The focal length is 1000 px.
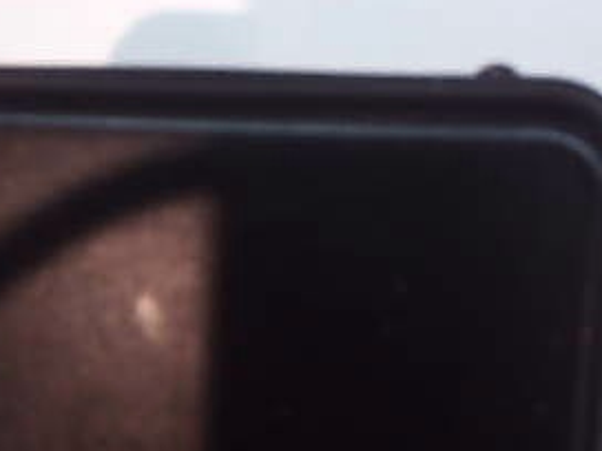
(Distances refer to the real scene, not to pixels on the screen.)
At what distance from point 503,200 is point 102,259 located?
3.2 centimetres

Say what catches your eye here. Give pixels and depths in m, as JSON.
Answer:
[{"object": "dark slab", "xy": [198, 370], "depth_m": 0.080}]

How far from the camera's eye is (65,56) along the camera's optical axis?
0.150 m

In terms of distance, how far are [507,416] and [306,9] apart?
0.078 m

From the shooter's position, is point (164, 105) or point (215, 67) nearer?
point (164, 105)

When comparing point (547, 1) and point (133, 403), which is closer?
point (133, 403)

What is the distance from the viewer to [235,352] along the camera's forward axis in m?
0.080

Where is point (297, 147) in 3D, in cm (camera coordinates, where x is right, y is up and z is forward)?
(0.0, 0.6, 7.9)

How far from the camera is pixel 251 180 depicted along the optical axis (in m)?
0.079

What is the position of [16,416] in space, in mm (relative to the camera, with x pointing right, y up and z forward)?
(-23, -16, 81)

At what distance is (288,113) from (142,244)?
0.050 feet

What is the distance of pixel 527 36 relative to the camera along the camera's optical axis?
13.5 cm

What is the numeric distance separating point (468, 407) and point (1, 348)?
38 mm

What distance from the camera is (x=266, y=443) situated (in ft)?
0.263

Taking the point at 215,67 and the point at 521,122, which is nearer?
the point at 521,122

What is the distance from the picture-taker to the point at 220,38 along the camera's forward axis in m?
0.144

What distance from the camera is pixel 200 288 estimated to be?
80 mm

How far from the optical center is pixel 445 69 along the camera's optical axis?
0.138 meters
